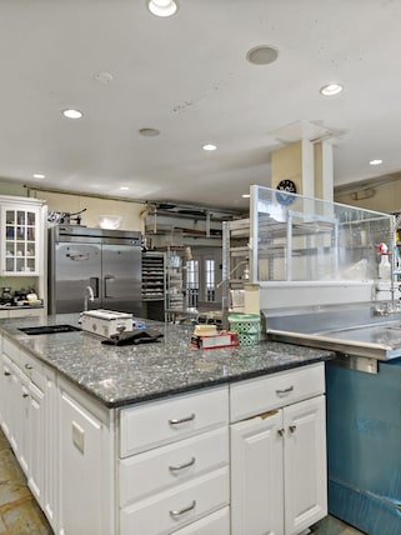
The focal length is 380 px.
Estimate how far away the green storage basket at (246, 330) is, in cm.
204.9
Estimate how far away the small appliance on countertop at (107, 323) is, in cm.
244.3
